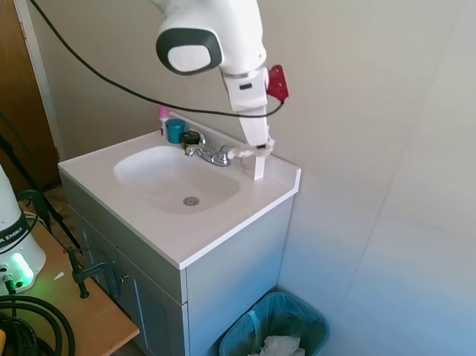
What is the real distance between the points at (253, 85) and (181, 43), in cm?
13.6
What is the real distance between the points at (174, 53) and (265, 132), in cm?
20.4
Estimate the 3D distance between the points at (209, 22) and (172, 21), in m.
0.062
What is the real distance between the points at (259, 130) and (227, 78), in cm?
10.8
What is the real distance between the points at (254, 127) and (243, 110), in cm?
3.7
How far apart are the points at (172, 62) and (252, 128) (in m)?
0.175
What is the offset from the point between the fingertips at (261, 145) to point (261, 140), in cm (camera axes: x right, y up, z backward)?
-1.6, -1.6, 14.7
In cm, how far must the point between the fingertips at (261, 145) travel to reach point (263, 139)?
15.0
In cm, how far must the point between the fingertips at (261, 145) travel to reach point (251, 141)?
15.1
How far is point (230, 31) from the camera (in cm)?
51.4
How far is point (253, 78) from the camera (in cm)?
57.5
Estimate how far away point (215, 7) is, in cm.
49.2
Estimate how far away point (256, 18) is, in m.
0.517
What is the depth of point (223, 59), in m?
0.554
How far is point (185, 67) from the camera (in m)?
0.555
